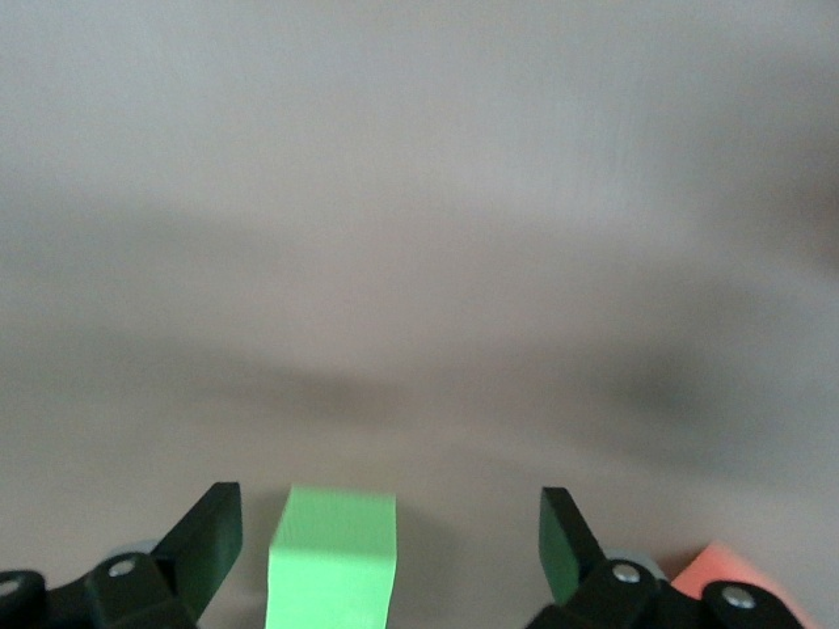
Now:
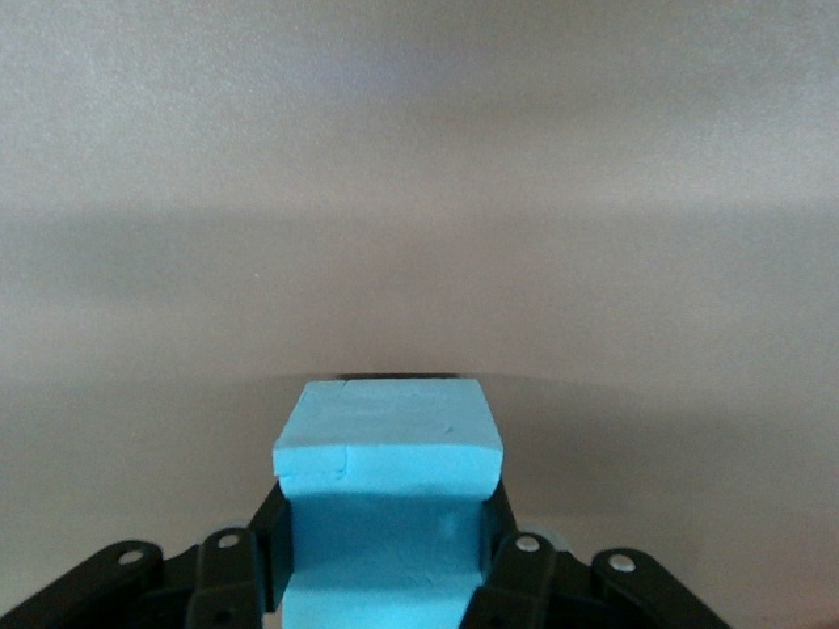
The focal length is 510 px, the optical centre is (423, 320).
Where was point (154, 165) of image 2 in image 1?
[307, 50]
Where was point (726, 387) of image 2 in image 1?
[653, 334]
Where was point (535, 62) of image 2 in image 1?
[589, 68]
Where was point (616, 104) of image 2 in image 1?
[632, 113]
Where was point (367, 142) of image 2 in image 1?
[465, 84]
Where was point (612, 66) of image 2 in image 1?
[636, 87]
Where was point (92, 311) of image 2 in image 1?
[215, 144]
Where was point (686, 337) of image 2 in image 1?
[635, 289]
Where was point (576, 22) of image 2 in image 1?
[621, 52]
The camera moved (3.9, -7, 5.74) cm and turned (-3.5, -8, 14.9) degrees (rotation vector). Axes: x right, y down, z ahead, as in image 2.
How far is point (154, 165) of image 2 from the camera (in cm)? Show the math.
Match in image 1: (307, 50)
Lens distortion: small
Without the rotation = (307, 50) rotated by (3.5, 8, -14.9) degrees = (308, 49)
Parallax in x = 308 - 154 = 154 px
Pixels from centre = 308 - 423 = -115 px
Depth = (focal length * move right - pixels from centre * move ahead) / parallax = (510 * 3.9 - (-115) * 5.74) / 154 = (1989 - (-660.1)) / 154 = 2649.1 / 154 = 17.2 cm
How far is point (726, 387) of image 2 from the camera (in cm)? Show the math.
Match in image 1: (653, 334)
Lens distortion: small
Without the rotation = (653, 334) rotated by (3.5, 8, -14.9) degrees = (737, 229)
Parallax in y = 229 - 387 = -158 px
Pixels from centre = 229 - 320 = -91 px
Depth = (focal length * move down - pixels from centre * move ahead) / parallax = (510 * (-7) - (-91) * 5.74) / (-158) = (-3570 - (-522.34)) / (-158) = -3047.66 / (-158) = 19.3 cm
